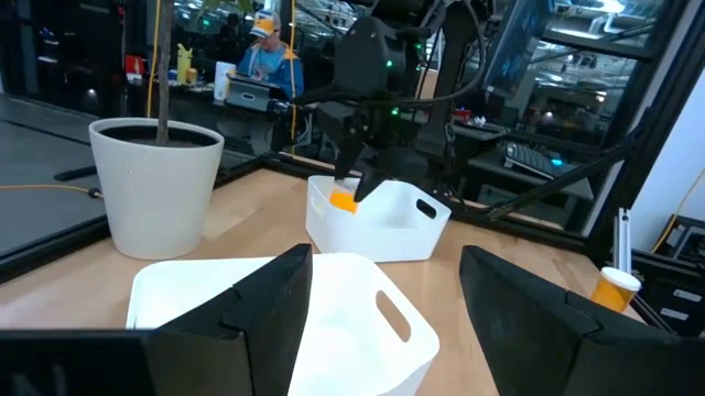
Q1. What distance is the white plastic bin near (388, 232) from the camera at? Tell me briefly.
A1. 477 mm, roughly.

